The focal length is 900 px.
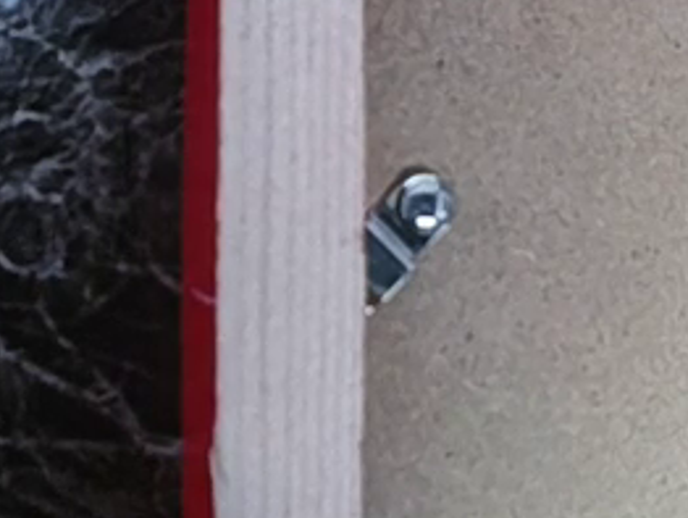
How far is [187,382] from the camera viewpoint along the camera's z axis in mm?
93

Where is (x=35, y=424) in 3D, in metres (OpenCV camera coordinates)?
(-0.036, 0.020, 0.100)

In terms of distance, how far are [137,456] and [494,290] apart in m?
0.047

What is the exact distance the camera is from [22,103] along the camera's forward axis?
0.324 ft

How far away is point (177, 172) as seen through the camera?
0.105 meters

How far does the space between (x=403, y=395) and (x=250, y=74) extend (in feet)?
0.138

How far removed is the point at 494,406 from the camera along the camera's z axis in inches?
4.30

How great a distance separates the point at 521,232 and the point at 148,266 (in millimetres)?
45

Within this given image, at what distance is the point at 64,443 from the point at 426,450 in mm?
43

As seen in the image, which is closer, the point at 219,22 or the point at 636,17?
the point at 219,22

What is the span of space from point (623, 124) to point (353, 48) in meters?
0.045

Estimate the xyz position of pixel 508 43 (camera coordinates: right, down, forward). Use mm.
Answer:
(21, -27, 110)

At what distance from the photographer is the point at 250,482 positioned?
85mm

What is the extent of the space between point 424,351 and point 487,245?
15 millimetres

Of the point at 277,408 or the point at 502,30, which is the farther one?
the point at 502,30

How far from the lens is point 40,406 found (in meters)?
0.100

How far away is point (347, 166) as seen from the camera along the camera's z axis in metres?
0.090

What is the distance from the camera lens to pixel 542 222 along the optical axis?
0.111m

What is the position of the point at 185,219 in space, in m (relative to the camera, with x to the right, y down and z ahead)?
(-0.017, -0.004, 0.096)

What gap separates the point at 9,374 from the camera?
3.88 inches
